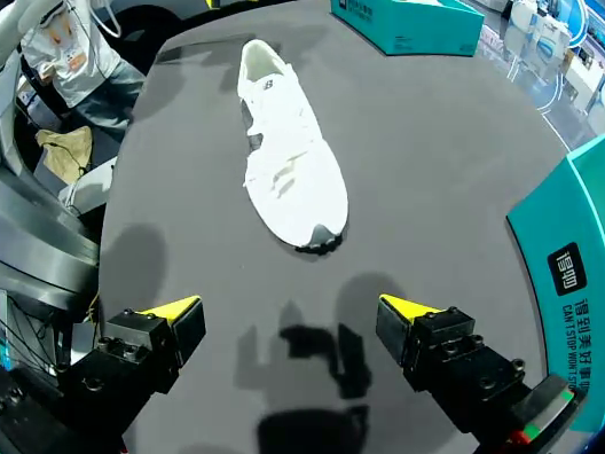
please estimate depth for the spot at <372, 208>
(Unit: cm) 28.2cm
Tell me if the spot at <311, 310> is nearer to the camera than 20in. yes
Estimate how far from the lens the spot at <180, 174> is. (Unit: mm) 336mm
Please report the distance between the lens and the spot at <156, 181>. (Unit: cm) 33.8cm
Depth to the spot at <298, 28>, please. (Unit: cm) 51.4cm
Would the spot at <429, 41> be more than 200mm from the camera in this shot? yes
